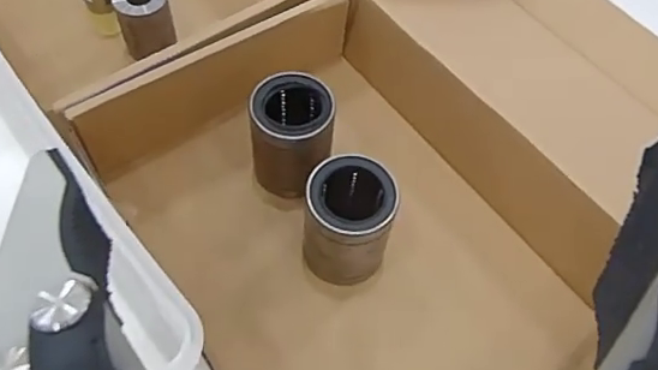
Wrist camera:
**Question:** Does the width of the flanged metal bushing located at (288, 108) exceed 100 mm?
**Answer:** Nope.

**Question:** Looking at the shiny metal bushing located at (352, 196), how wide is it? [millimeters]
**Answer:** 48 mm.

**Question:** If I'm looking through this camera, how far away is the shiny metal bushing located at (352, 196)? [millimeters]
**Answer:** 349 mm.

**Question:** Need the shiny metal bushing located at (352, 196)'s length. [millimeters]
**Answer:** 79 mm.

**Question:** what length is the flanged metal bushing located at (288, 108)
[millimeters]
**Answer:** 82 mm.

